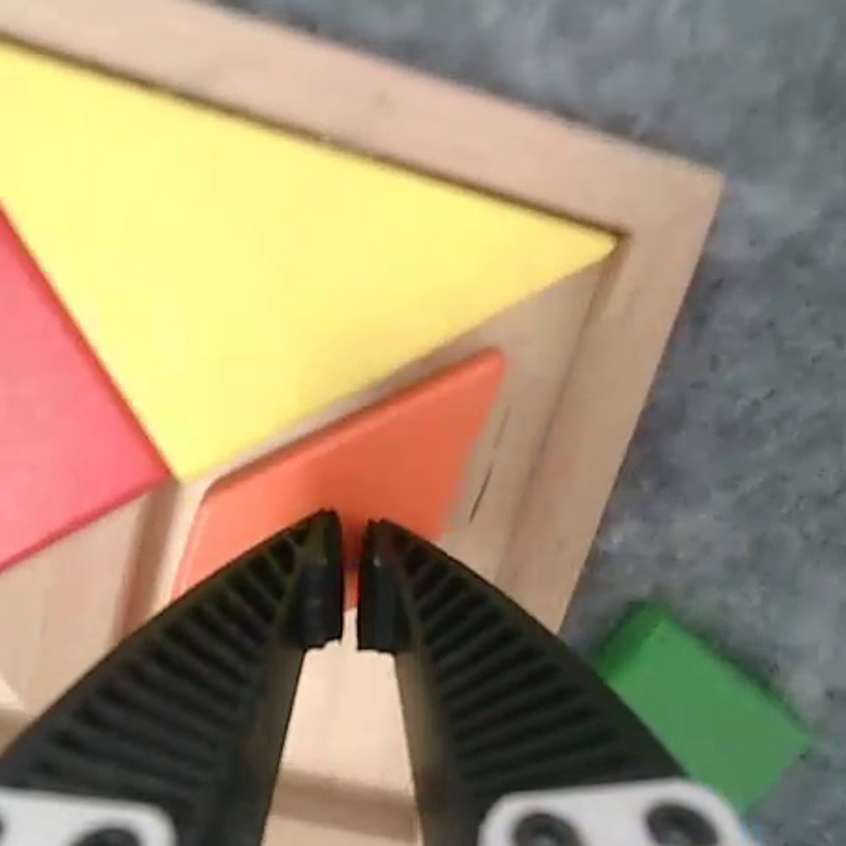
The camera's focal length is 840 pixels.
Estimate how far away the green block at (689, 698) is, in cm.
13.5
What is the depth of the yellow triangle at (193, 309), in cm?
11.1
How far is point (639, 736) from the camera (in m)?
0.085
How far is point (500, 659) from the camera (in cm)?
9.4
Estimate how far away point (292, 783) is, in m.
0.140
